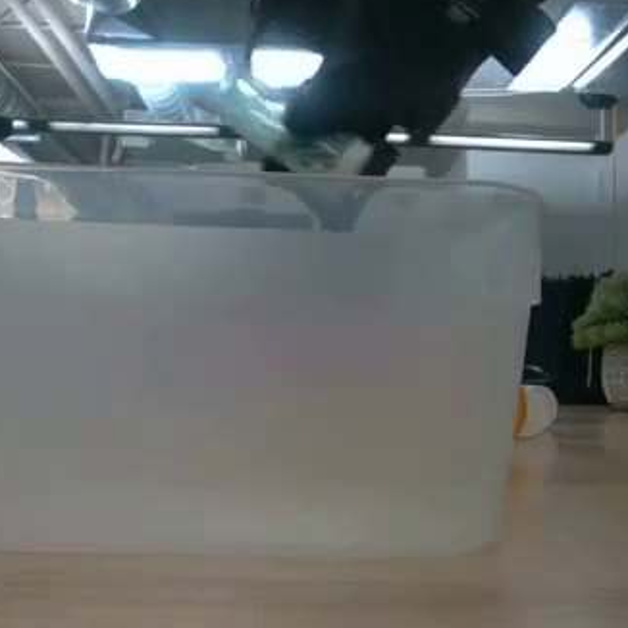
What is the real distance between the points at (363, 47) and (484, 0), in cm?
10.0
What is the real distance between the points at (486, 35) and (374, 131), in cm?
7.4
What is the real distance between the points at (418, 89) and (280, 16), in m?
0.10
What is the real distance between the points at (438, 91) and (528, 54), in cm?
14.0
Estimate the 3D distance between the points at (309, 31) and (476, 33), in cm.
8.2
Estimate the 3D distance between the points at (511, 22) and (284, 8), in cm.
12.7
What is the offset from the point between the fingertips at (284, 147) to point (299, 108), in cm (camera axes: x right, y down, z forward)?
0.6, -1.2, -0.9
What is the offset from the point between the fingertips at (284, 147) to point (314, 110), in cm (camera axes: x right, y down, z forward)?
1.2, -1.1, -0.8
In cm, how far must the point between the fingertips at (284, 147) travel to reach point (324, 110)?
2.1
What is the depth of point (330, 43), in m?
0.32
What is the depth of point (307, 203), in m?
0.35
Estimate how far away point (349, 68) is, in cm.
24.2
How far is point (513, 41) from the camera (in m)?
0.37
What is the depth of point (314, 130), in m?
0.23
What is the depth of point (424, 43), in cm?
25.2
